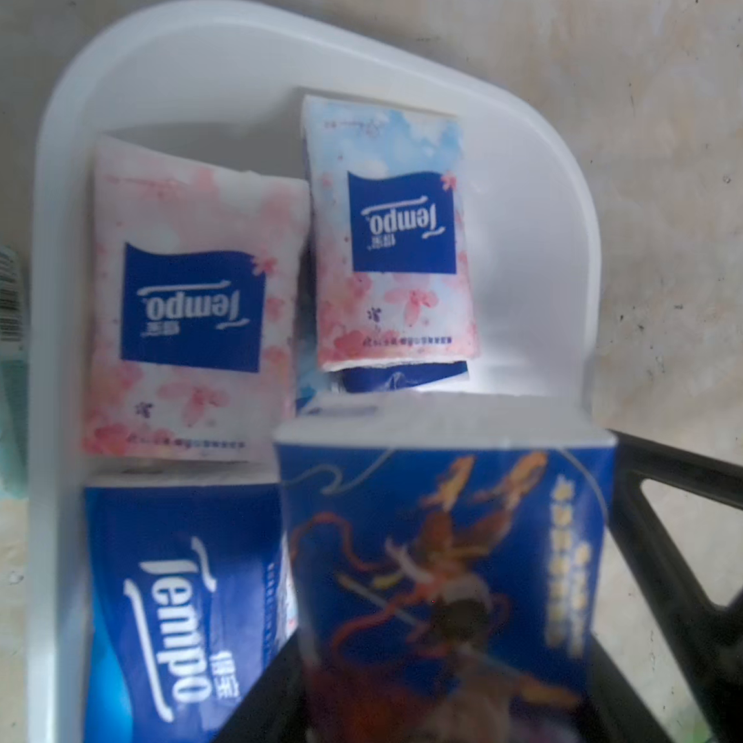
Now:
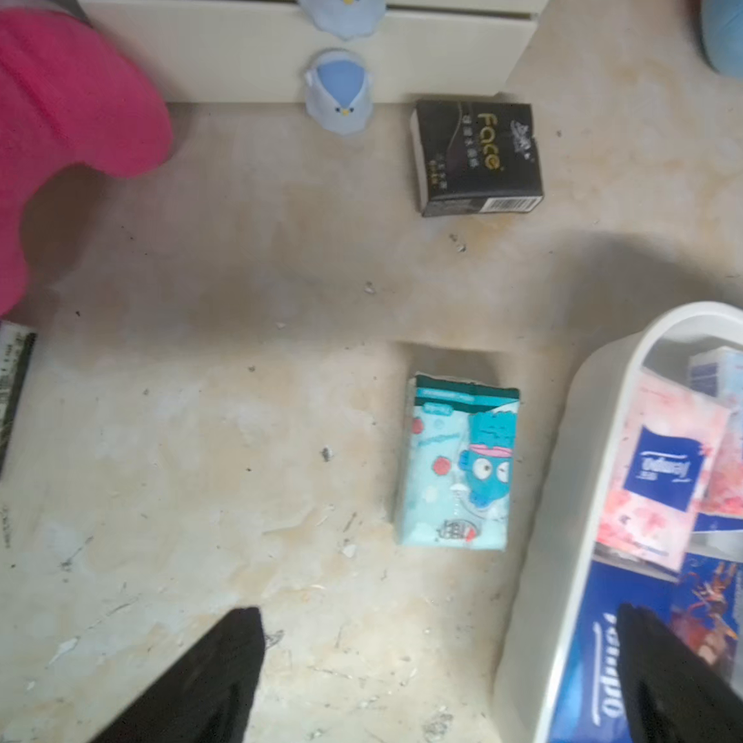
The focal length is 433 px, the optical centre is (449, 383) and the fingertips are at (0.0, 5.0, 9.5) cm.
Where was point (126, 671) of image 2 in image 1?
out of view
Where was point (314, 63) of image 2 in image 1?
out of view
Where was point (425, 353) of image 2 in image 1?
out of view
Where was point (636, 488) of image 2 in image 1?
[147, 355]
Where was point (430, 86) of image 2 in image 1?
out of view
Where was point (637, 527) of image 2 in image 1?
[172, 415]
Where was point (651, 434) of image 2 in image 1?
[148, 257]
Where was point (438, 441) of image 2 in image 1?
out of view
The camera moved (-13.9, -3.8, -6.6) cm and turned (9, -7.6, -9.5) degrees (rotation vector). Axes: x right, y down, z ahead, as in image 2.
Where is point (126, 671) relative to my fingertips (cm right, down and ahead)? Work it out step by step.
Match in image 1: out of view, so can't triangulate
Estimated depth ≈ 18.8 cm
Right of the camera ≈ -14.0 cm
Down from the camera ≈ 11.8 cm
Offset = (right, down, depth) - fingertips = (-14.0, 11.8, 18.8) - (0.0, 5.0, 9.5) = (-14.0, 6.8, 9.3) cm
If I closed now, would that point be between the fingertips? no
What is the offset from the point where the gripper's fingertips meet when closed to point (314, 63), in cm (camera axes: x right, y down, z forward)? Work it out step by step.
Match in image 1: out of view, so can't triangulate
Estimated depth ≈ 18.0 cm
Right of the camera ≈ -5.6 cm
Down from the camera ≈ -12.5 cm
Offset = (right, down, depth) - fingertips = (-5.6, -12.5, 18.0) - (0.0, 5.0, 9.5) = (-5.6, -17.5, 8.5) cm
If I closed now, would that point be between the fingertips? no
